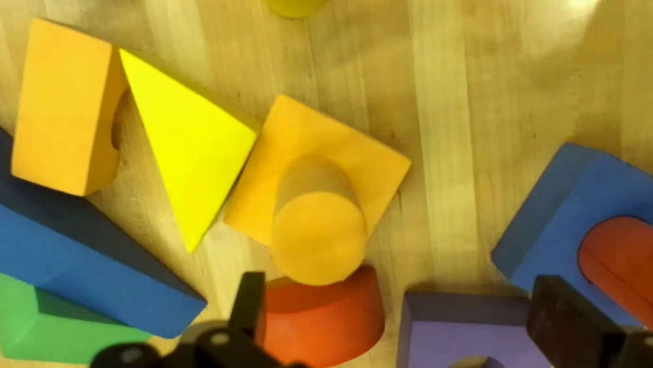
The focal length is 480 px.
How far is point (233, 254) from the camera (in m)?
0.292
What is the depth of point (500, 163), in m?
0.267
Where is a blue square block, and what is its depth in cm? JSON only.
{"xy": [592, 189], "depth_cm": 23.1}
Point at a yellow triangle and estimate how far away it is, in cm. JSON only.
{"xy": [200, 139], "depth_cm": 23.2}
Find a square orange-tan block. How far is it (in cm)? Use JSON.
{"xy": [64, 157], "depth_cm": 23.8}
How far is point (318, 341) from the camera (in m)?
0.261
